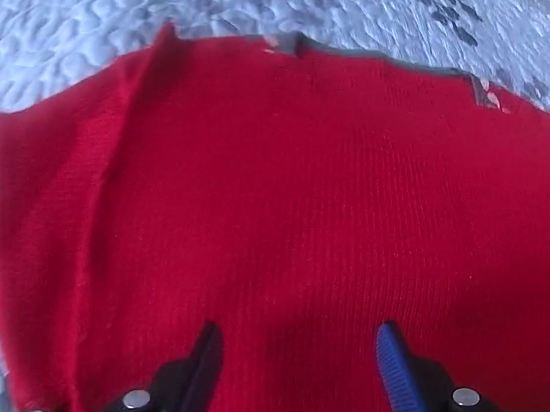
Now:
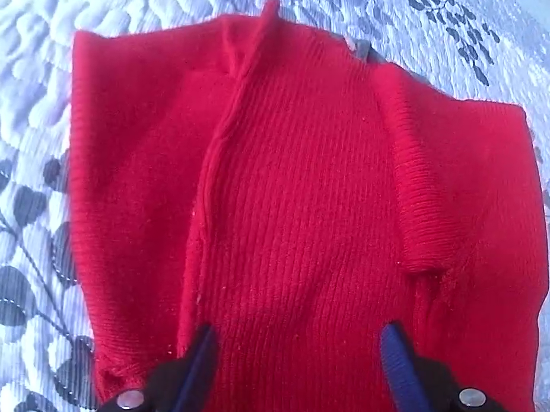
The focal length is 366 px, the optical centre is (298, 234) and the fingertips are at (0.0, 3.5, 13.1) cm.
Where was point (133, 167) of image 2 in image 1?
[32, 223]
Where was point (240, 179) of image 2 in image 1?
[125, 214]
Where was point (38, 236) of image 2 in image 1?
out of view
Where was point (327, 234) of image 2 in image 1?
[238, 247]
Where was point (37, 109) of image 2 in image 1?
out of view
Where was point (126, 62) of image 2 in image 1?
[27, 130]
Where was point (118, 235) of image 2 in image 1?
[21, 285]
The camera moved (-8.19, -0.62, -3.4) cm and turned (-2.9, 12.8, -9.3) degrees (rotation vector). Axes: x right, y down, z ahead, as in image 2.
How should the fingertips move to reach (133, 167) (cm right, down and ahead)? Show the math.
In image 1: (32, 223)
Lens distortion: too large to triangulate
Estimated depth ≈ 14.6 cm
Right of the camera ≈ -7.2 cm
Down from the camera ≈ -2.9 cm
Offset = (right, down, depth) - fingertips = (-7.2, -2.9, 14.6) - (0.0, 3.5, 13.1) = (-7.2, -6.4, 1.5) cm
Would closing now pinch that exact spot? no
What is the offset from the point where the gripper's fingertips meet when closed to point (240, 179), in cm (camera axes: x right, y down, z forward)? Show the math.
In image 1: (125, 214)
Lens distortion: noticeable, but triangulation still works here
Corrected for the turn = (125, 214) rotated by (2.9, -12.8, 9.3) degrees = (18, 152)
Disparity in x = 18 - 240 = -222 px
Pixels from centre = 18 - 298 = -280 px
Depth = (focal length × move right - pixels from centre × move ahead) / disparity = (366 × (-8.19) - (-280) × (-3.4)) / (-222) = (-2997.54 - 952) / (-222) = -3949.54 / (-222) = 17.8 cm
Right of the camera = (x - centre x) × depth / focal length = (240 - 298) × 17.8 / 366 = -2.8 cm
Down from the camera = (y - centre y) × depth / focal length = (179 - 234) × 17.8 / 366 = -2.7 cm
Offset = (right, down, depth) - fingertips = (-2.8, -2.7, 17.8) - (0.0, 3.5, 13.1) = (-2.8, -6.2, 4.7) cm
Would closing now pinch that exact spot? no
